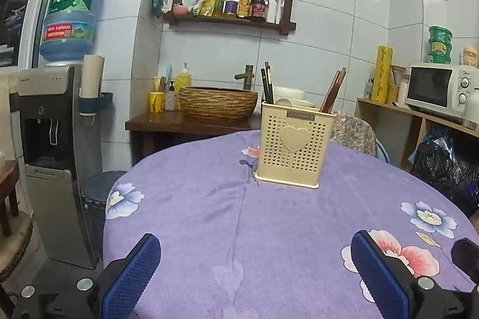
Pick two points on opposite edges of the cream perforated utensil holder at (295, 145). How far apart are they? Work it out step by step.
Real size ≈ 12.7 cm
Edge pixels: (260, 140), (325, 150)
Size in the image = √((325 - 260)² + (150 - 140)²) = 66 px
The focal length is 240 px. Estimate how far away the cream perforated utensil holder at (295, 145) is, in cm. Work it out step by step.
Depth = focal length × real size / size in the image = 240 × 12.7 / 66 = 46.2 cm
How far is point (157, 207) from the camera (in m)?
0.338
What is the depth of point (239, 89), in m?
1.357
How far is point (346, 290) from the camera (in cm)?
22.5
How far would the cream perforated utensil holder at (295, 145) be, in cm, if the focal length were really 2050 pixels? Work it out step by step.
Depth = focal length × real size / size in the image = 2050 × 12.7 / 66 = 394.5 cm
